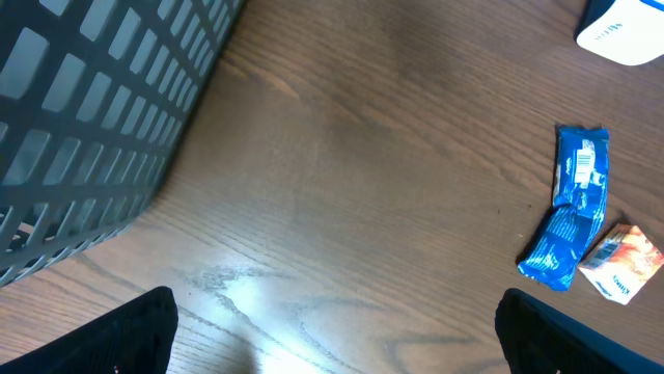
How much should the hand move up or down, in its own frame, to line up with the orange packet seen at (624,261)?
Down 0.160 m.
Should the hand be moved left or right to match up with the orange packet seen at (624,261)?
Right.
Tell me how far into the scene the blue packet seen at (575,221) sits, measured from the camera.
0.371 m.
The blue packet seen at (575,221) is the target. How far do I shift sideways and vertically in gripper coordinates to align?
Right 0.268 m / down 0.125 m.
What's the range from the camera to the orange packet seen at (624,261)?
0.363 m.
